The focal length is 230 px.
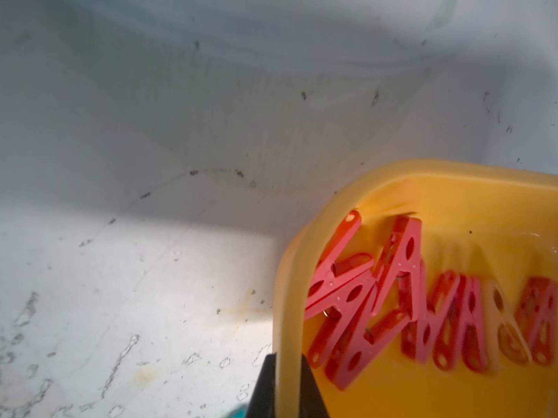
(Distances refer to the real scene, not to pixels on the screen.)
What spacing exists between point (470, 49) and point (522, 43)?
59 millimetres

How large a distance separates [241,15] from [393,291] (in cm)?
15.7

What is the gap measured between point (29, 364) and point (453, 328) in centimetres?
24.2

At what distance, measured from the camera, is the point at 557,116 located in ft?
0.75

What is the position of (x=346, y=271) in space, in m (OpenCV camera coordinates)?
(0.037, 0.033, 0.126)

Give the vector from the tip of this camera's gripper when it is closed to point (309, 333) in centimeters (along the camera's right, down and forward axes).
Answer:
(1.5, 1.0, 3.5)

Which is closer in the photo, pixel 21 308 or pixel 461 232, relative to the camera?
pixel 21 308

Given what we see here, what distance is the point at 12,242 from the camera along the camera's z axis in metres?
0.09

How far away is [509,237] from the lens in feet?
0.50

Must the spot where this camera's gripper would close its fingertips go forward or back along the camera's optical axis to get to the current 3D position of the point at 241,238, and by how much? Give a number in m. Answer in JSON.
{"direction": "forward", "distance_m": 0.040}

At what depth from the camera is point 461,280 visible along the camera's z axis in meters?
0.15

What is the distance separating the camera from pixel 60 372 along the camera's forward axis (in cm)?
11.6

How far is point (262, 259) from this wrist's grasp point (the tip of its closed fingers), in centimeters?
5.7

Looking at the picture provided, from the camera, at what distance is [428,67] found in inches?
5.76

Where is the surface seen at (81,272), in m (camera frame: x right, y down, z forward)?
(-0.089, 0.027, 0.106)

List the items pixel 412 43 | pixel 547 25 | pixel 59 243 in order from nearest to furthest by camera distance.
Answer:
pixel 59 243 → pixel 412 43 → pixel 547 25

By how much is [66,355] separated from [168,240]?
0.07 metres

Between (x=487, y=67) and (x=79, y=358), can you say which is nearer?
(x=79, y=358)

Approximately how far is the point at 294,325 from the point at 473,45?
200 millimetres

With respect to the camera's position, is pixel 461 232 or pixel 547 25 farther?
pixel 547 25

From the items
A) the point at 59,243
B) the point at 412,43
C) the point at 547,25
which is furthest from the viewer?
the point at 547,25

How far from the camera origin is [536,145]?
0.759 ft

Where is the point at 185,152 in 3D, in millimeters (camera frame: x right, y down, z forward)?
(-42, -23, 108)

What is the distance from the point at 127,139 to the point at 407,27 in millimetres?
151

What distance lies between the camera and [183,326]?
0.14 m

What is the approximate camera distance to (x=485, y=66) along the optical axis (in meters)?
0.17

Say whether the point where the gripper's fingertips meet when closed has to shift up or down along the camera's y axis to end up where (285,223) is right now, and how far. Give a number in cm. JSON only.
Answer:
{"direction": "up", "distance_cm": 4.7}
